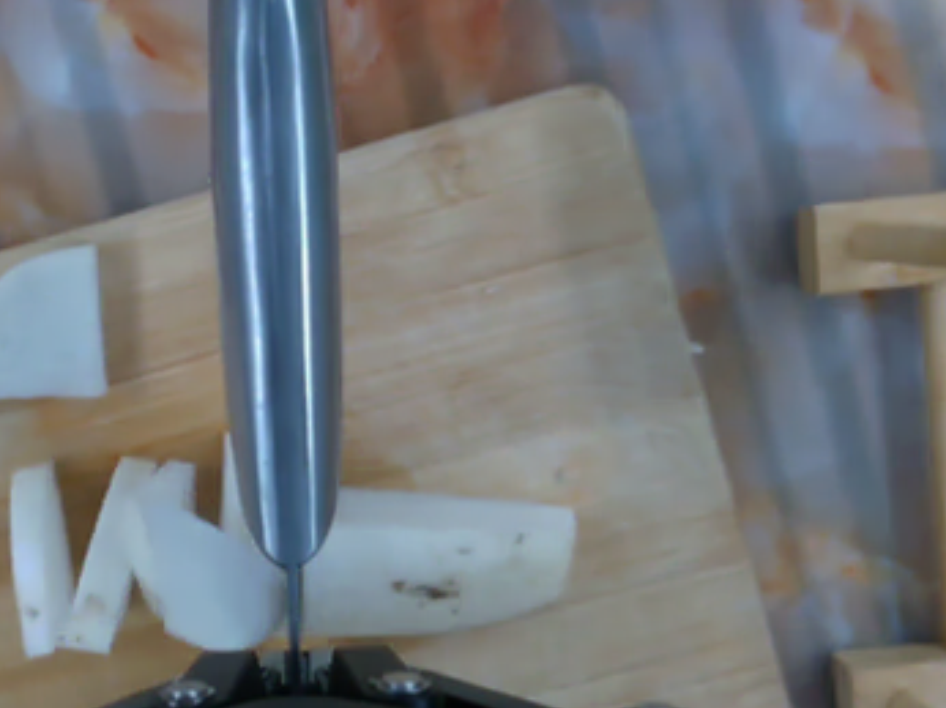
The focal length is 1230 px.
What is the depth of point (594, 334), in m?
0.295
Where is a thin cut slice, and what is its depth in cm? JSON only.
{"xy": [433, 561], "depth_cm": 27.7}
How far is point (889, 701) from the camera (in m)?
0.303
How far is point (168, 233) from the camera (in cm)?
29.8
